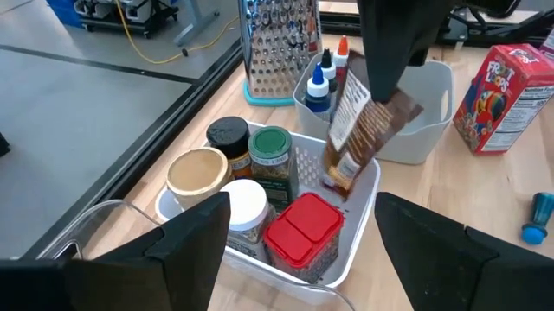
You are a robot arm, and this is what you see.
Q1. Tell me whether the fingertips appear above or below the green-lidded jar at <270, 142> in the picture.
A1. Below

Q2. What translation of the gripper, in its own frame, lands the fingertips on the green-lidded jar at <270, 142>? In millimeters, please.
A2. 20 mm to the left, 25 mm down and 172 mm forward

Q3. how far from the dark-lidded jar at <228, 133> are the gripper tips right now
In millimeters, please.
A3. 198 mm

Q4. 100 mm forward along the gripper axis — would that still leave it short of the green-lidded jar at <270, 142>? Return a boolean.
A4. True

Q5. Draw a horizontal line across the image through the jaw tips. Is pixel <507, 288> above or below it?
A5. Below

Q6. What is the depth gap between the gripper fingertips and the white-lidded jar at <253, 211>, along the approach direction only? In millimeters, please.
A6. 106 mm

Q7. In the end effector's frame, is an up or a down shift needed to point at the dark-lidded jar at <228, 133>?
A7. Down

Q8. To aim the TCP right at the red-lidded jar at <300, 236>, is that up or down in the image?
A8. Down

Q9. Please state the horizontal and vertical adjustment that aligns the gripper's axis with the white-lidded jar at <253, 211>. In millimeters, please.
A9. 32 mm to the left and 65 mm down

